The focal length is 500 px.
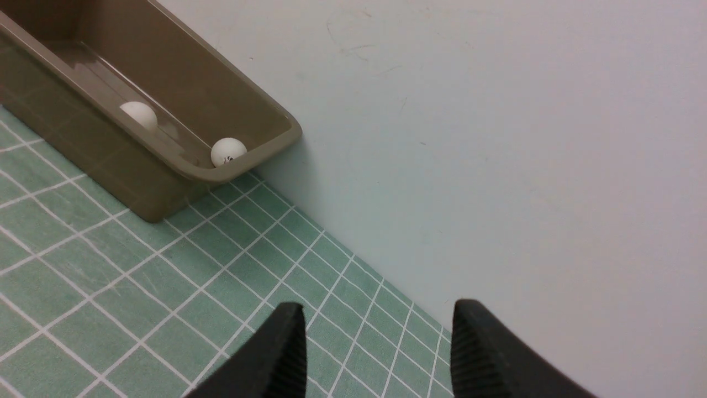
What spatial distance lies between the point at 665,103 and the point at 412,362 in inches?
13.72

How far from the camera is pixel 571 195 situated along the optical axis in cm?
52.2

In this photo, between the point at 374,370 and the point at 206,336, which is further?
the point at 374,370

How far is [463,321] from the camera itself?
103 mm

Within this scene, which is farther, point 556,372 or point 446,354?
point 446,354

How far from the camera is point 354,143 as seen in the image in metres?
0.57

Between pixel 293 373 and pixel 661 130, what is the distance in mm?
486

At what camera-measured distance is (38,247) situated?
0.36 metres

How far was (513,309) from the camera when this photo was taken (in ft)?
1.94

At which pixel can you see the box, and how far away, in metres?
[165,183], 0.404 metres

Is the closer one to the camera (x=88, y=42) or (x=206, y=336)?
(x=206, y=336)

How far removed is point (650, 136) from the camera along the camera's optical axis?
479mm

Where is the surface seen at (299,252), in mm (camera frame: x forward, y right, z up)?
(553, -72, -50)

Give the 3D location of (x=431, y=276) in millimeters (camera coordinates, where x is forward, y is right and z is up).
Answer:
(601, 80, -83)

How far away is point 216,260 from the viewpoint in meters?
0.46

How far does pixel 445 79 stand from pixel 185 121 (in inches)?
12.07

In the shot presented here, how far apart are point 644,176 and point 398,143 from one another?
0.25 m

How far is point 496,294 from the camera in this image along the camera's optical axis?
58.8 centimetres
